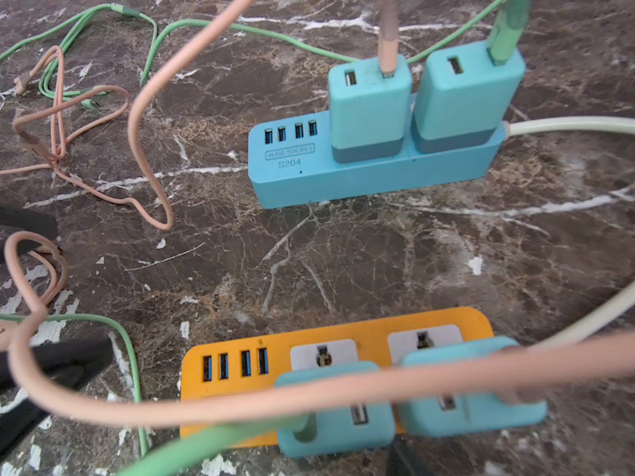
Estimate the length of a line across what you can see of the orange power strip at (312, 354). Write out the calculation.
True size ≈ 15.8 cm
Opposite edges: (181, 374), (491, 328)
Apparent size = √((491 − 181)² + (374 − 328)²) = 313 px
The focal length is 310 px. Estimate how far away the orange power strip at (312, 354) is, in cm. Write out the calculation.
Distance = focal length × true size ÷ apparent size = 310 × 15.8 ÷ 313 = 15.6 cm
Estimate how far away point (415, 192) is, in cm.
21.5
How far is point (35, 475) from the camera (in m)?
0.197
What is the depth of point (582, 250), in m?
0.180
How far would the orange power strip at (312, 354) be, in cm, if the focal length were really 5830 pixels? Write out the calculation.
Distance = focal length × true size ÷ apparent size = 5830 × 15.8 ÷ 313 = 294.3 cm
